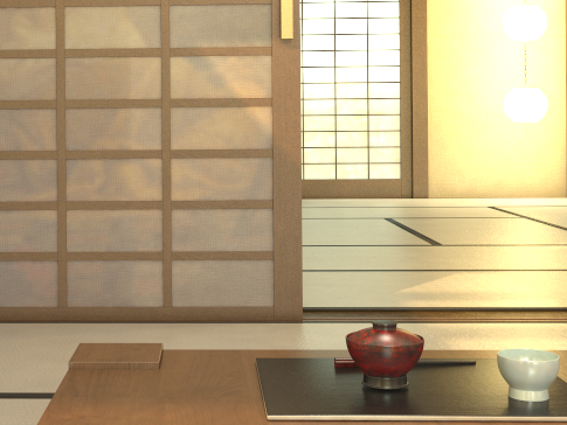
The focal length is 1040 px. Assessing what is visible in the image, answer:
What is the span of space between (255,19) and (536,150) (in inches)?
263

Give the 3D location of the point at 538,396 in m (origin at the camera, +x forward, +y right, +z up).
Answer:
(1.33, 0.31, -0.22)

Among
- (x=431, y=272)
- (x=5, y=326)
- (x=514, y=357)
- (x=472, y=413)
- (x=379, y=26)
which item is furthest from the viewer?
(x=379, y=26)

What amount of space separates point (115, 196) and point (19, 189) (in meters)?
0.34

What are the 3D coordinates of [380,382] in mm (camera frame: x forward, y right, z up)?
(1365, 121, -215)

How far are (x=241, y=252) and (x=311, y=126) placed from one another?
611 centimetres

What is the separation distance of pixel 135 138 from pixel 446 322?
1250 mm

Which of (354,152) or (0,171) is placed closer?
(0,171)

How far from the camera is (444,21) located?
970 centimetres

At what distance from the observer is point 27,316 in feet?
12.0

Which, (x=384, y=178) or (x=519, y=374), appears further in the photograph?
(x=384, y=178)

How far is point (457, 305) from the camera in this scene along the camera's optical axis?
4051 mm

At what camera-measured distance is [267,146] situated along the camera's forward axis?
3.66 m

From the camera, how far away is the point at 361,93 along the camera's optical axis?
972 centimetres

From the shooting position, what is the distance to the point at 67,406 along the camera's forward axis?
1.28 m

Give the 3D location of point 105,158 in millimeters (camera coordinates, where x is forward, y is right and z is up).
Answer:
(3621, -626, 190)

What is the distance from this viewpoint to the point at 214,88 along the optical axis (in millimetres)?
3634

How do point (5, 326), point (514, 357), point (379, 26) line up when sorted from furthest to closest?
point (379, 26), point (5, 326), point (514, 357)

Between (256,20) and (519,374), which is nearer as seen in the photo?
(519,374)

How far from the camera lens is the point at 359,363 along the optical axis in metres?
1.37

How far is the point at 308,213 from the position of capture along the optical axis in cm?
812

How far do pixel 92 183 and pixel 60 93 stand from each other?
0.34 m

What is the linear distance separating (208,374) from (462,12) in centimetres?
868
